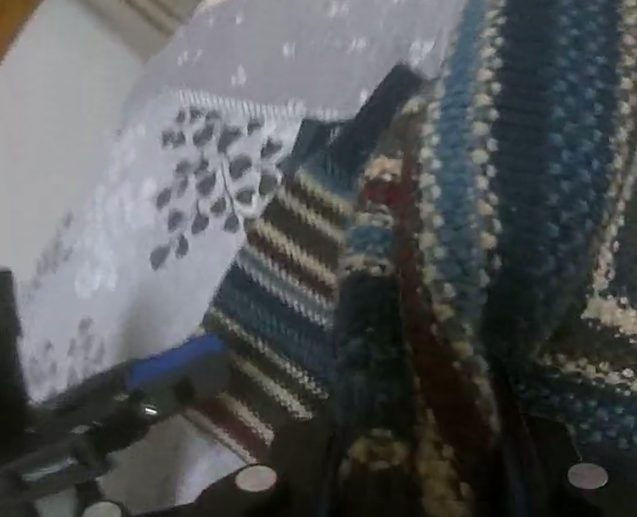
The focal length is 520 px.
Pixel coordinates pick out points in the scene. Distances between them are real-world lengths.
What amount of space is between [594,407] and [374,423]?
5.1 centimetres

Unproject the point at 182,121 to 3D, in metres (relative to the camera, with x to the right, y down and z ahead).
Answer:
(-0.147, -0.140, 0.523)

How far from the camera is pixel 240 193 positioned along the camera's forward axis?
43.8 cm

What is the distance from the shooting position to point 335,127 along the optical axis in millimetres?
374

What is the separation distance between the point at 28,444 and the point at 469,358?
207 millimetres

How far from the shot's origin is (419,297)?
9.6 centimetres

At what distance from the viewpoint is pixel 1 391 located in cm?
24.0

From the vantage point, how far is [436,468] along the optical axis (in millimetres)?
83

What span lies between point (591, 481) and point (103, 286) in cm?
51.6

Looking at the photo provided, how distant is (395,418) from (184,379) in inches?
6.23

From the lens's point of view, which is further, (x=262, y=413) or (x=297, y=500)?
(x=262, y=413)

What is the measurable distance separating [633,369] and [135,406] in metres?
0.193

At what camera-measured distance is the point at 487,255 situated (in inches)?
3.79

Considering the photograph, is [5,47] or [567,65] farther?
[5,47]

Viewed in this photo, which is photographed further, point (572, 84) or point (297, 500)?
point (572, 84)

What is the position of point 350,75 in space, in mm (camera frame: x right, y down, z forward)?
(23, -155, 423)

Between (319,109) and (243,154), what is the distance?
0.079m

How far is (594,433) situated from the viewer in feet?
0.319

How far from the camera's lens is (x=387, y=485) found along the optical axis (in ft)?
0.271

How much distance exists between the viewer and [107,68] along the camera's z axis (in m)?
1.204

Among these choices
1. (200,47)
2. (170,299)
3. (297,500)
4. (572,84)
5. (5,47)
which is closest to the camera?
(297,500)

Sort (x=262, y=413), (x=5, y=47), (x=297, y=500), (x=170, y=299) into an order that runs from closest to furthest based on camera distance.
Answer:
1. (x=297, y=500)
2. (x=262, y=413)
3. (x=170, y=299)
4. (x=5, y=47)

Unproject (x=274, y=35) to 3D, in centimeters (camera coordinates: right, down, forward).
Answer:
(-5.3, -23.2, 51.3)
